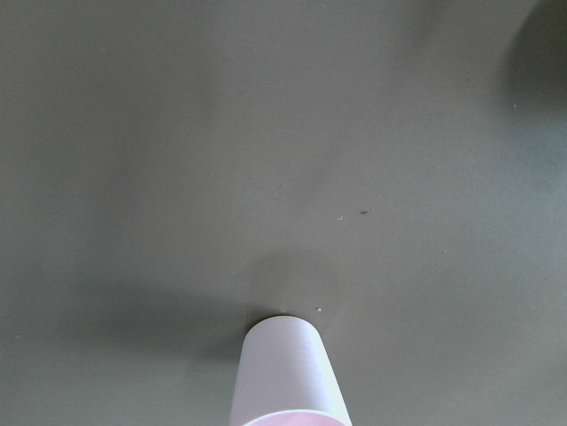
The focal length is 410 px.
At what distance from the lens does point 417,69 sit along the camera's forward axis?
0.213 meters

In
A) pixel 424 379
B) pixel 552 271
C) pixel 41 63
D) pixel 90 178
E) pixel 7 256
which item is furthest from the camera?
pixel 424 379

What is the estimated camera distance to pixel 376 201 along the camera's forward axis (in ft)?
0.827

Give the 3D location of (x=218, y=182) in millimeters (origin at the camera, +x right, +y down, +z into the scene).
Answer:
(-38, -17, 238)

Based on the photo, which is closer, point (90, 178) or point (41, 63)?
point (41, 63)

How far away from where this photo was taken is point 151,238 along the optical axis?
0.834ft

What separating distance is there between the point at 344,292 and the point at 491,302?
112 mm

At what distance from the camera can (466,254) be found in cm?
27.8

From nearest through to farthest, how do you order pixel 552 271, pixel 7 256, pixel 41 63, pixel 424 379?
pixel 41 63, pixel 7 256, pixel 552 271, pixel 424 379

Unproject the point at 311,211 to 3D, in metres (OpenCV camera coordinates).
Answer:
(0.017, 0.000, 0.252)

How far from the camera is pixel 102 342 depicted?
11.65 inches

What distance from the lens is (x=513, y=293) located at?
30.0 centimetres

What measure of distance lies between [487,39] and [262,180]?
13.9cm

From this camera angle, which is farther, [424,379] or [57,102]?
[424,379]

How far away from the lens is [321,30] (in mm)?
200

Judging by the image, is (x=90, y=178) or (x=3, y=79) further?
(x=90, y=178)

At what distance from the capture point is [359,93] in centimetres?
21.7

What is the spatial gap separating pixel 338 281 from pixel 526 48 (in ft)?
0.573

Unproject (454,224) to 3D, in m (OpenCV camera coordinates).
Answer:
(0.110, 0.009, 0.265)

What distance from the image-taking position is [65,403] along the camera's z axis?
32.7cm

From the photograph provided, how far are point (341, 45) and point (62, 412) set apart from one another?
1.140ft

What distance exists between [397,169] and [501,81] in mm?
71

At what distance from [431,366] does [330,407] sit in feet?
0.481
